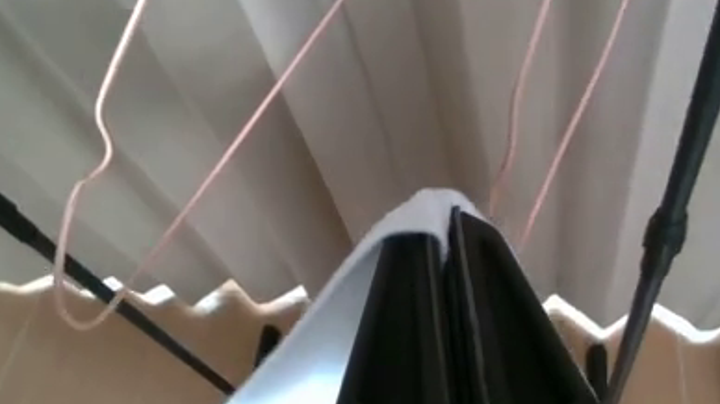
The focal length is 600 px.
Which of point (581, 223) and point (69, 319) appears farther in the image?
point (69, 319)

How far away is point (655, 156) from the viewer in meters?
0.774

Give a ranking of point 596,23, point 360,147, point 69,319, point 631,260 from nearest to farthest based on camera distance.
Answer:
point 596,23
point 360,147
point 631,260
point 69,319

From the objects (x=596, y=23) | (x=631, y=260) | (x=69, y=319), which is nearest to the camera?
(x=596, y=23)

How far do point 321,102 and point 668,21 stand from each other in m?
0.394

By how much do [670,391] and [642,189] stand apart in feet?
1.903

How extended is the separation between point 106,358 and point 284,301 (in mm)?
491

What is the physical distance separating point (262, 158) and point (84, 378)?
94.1 cm

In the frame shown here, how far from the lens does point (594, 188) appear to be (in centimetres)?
89.4

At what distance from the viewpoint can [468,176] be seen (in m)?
0.925

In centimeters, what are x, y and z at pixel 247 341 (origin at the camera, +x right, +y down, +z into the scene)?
(-27.3, 34.5, 147.2)

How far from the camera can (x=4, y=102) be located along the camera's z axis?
3.250 feet

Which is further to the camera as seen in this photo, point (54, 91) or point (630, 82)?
point (54, 91)

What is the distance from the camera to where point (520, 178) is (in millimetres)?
914

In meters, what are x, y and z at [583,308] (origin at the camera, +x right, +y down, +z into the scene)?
(0.476, 0.227, 1.239)

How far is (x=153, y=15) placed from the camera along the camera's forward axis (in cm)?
75.2

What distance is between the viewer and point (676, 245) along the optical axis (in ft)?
1.649

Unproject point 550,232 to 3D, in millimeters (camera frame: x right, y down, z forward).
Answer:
(349, 57, 1084)

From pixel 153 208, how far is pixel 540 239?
0.769 metres

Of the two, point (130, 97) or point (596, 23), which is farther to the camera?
point (130, 97)

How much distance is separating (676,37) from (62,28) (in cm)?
73.4

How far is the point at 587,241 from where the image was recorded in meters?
1.031

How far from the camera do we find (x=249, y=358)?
144.6 centimetres
